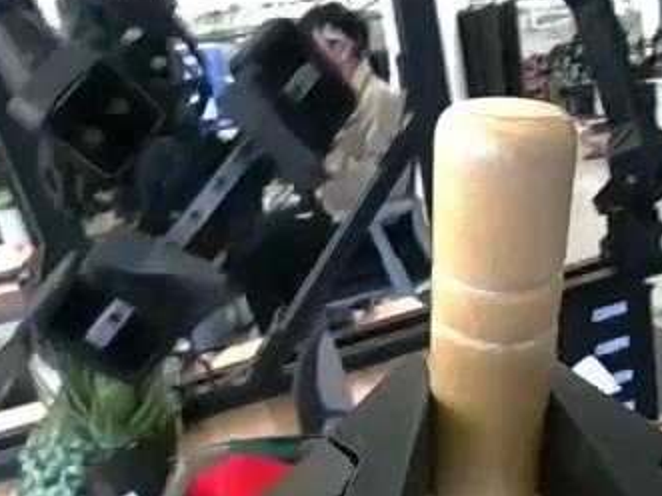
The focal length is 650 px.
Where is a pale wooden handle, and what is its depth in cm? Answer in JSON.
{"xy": [505, 139], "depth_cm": 7.7}
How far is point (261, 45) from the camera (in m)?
0.314
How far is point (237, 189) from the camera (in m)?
0.328
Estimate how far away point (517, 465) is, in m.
0.093
